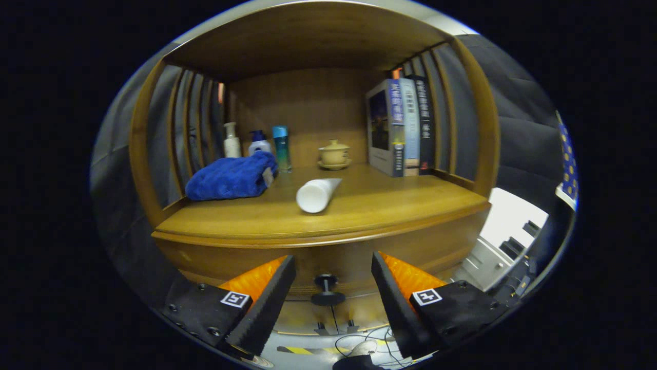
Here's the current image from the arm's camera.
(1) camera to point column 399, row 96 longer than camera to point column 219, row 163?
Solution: No
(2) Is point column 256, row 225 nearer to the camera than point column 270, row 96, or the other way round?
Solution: Point column 256, row 225
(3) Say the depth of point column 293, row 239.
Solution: 0.166 metres
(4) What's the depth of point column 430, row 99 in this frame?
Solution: 0.273 metres
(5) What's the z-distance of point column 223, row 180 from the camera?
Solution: 0.253 metres
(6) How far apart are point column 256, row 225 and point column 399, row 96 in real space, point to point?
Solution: 0.365 metres
